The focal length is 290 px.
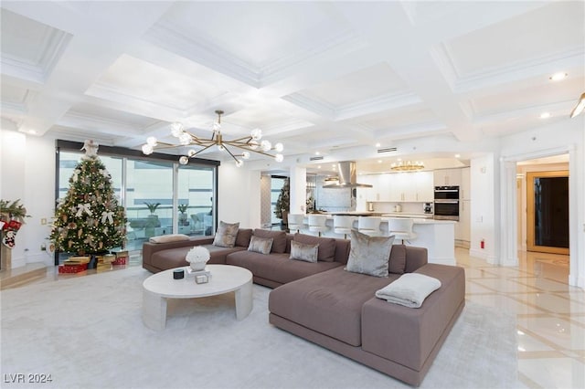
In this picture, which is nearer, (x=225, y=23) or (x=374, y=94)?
(x=225, y=23)

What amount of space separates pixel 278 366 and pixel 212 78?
2.80 metres

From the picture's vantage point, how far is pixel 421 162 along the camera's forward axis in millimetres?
8906

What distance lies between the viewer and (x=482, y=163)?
6.54 m

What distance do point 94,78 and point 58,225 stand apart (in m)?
3.69

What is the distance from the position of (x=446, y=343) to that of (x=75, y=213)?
6338 mm

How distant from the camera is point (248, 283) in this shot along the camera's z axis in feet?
11.2

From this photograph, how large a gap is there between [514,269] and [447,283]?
13.2ft

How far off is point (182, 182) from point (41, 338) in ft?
18.9

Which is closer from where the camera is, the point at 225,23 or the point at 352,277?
the point at 225,23

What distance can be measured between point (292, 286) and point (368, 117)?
282 cm

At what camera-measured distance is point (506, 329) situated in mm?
3021

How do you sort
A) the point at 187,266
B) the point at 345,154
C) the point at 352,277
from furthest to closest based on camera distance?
the point at 345,154 → the point at 187,266 → the point at 352,277

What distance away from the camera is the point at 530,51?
2.74 metres

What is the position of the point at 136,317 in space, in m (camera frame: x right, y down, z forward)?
(-1.79, 1.41, 3.31)

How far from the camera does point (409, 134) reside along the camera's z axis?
5.56m

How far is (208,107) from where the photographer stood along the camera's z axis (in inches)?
159

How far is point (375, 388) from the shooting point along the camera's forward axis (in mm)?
2102

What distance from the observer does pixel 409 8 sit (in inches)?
79.1

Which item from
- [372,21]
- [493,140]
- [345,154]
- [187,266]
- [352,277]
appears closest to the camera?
[372,21]

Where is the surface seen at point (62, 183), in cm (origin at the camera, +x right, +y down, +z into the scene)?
(-491, -22, 614)

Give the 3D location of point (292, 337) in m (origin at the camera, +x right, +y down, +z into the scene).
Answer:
(0.00, 1.41, 2.84)
